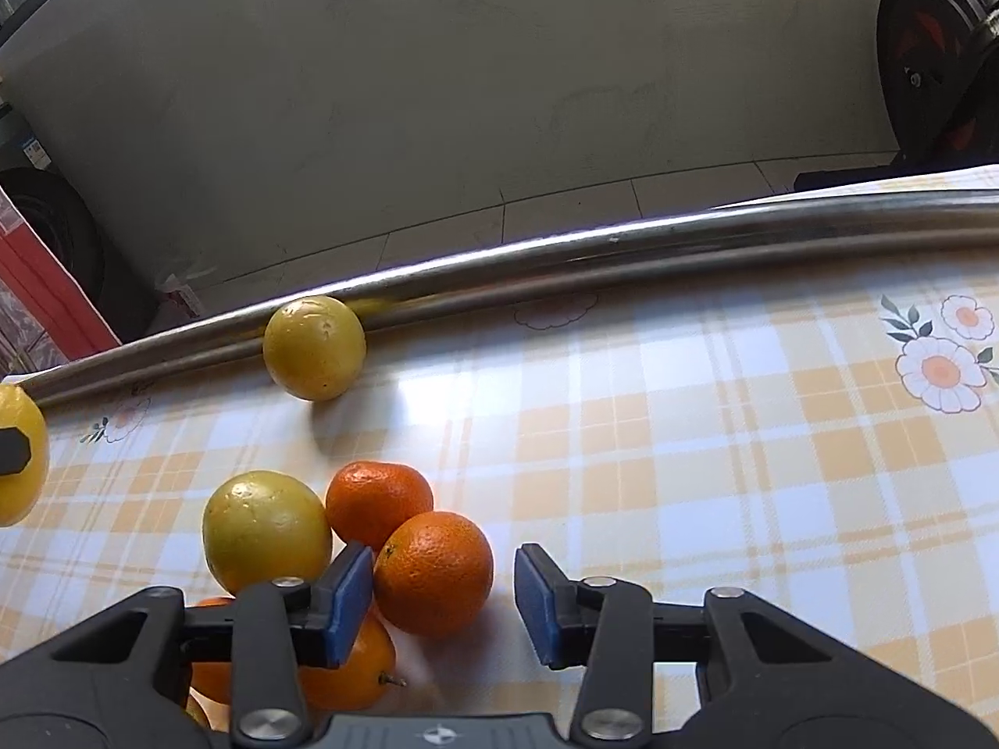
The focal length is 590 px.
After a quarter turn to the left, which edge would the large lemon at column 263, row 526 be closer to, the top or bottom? Bottom.
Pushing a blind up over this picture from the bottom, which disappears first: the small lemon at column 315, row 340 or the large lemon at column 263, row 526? The large lemon.
